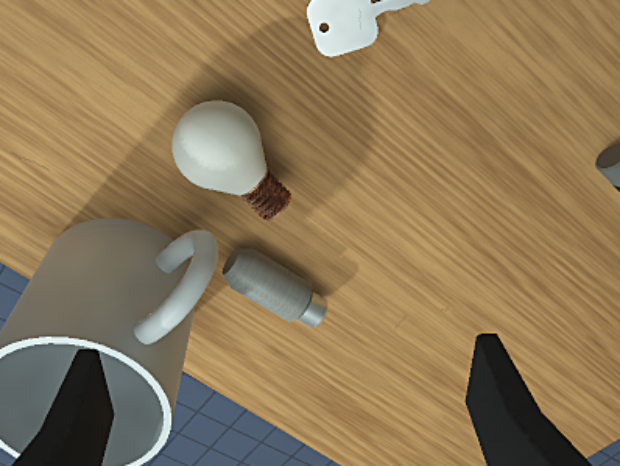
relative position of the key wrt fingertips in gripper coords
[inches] 1.2 inches to the right, 1.4 inches up and 5.8 inches forward
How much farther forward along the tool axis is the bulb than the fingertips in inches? 4.6 inches
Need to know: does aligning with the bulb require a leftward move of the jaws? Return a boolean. true
